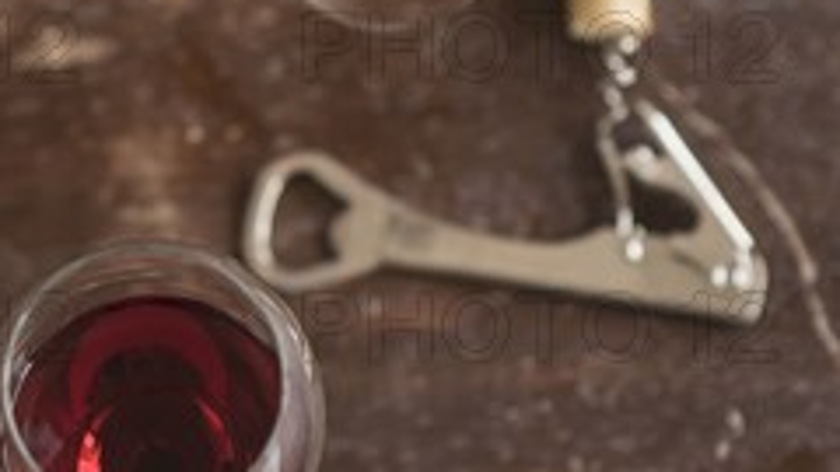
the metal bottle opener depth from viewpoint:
31.7 inches
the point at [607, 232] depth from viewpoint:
31.3 inches
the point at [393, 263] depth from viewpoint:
31.3 inches
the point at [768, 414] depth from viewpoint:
31.1 inches
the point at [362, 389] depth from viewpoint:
31.2 inches
